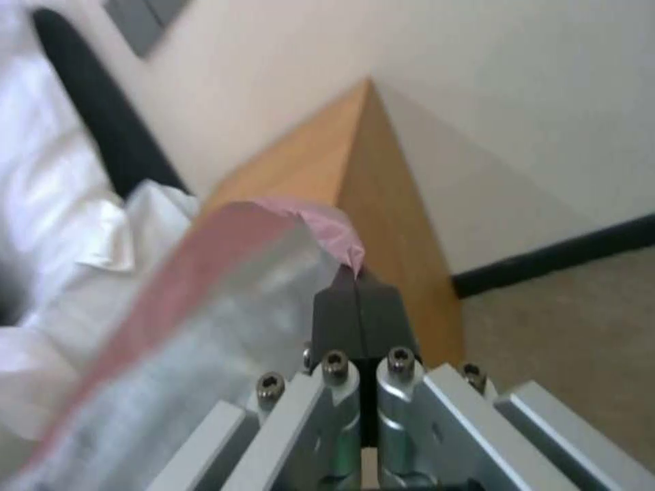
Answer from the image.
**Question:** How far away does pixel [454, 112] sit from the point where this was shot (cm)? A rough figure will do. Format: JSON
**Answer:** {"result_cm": 57}

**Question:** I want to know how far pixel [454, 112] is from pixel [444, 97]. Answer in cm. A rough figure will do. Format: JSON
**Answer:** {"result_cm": 3}

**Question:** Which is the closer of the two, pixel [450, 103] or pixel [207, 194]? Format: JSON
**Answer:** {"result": "pixel [450, 103]"}

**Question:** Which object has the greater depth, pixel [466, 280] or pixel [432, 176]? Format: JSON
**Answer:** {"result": "pixel [466, 280]"}

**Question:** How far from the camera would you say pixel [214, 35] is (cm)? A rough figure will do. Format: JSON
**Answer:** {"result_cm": 60}

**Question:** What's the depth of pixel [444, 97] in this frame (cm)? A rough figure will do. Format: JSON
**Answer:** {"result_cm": 56}

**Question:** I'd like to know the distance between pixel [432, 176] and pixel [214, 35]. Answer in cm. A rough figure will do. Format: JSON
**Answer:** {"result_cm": 45}

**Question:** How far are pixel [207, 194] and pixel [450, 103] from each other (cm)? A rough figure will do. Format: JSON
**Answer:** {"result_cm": 55}

